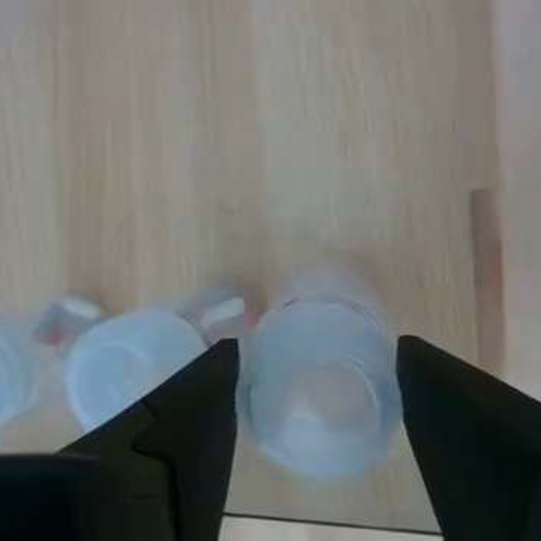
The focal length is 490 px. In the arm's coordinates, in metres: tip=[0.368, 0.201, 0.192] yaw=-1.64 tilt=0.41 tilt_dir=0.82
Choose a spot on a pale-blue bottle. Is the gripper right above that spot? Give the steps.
Pale-blue bottle: at (316, 394)
Spot straight below the gripper: (317, 360)
Error right in the picture ≈ 0.003 m
Error up in the picture ≈ -0.004 m
Picture right, in the arm's axes = (cos(yaw), sin(yaw)) = (cos(-1.64), sin(-1.64)) = (-0.069, -0.998)
Picture up, in the arm's axes = (-sin(yaw), cos(yaw)) = (0.998, -0.069)
Move = error right × picture right + error up × picture up = 0.003 × (-0.069, -0.998) + (-0.004) × (0.998, -0.069) = (-0.004, -0.003) m
New position = tip + move = (0.368, 0.201) + (-0.004, -0.003) = (0.364, 0.198) m
Distance to move = √((-0.004)² + (-0.003)²) = 0.005 m
Lined up (within 0.02 m)? 0.005 < 0.02, so yes
